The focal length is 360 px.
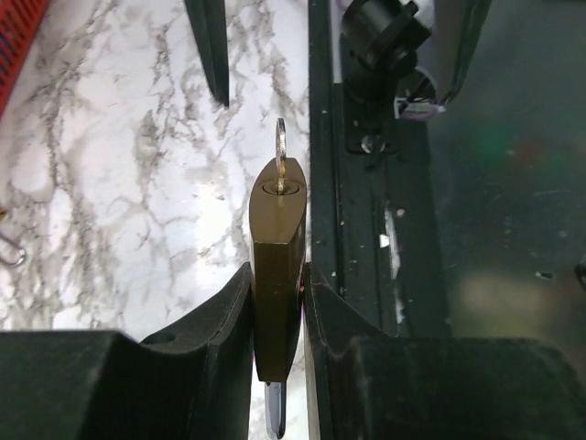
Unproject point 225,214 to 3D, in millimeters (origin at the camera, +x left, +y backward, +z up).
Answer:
(83, -428, 11)

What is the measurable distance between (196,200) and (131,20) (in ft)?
0.959

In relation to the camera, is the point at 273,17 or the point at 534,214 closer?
the point at 534,214

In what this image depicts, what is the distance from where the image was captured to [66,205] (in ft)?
1.352

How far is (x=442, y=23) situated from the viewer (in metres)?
0.137

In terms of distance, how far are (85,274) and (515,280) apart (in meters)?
0.503

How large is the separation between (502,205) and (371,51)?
0.263 m

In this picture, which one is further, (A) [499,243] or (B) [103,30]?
(B) [103,30]

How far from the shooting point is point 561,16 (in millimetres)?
587

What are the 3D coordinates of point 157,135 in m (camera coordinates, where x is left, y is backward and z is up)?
(0.175, -0.451, 0.112)

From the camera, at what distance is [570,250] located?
0.458m

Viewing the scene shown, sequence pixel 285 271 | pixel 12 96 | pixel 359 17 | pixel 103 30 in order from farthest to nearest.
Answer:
pixel 103 30 > pixel 12 96 > pixel 359 17 > pixel 285 271

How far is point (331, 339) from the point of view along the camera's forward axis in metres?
0.034

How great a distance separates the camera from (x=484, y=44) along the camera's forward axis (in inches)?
21.78

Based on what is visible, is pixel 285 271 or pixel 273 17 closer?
pixel 285 271

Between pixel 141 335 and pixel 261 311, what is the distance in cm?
32.7

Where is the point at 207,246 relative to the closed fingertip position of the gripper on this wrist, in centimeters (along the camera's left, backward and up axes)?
(9.5, -26.5, -0.6)

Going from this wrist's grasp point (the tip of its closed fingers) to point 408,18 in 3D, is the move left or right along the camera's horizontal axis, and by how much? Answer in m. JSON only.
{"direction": "right", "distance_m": 0.119}

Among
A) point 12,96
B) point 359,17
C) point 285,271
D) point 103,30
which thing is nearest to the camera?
point 285,271

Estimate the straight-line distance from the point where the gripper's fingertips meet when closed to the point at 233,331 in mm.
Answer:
68

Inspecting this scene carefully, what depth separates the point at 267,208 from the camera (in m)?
0.103

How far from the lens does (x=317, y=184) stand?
45.4cm

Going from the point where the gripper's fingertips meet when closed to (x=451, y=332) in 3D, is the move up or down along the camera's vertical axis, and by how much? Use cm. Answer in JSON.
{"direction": "down", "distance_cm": 10.5}

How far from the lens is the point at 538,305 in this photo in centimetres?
43.0

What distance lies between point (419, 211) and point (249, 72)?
0.296 meters

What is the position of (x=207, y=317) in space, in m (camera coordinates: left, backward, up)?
(0.022, -0.089, -0.023)

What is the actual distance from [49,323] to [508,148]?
1.990 feet
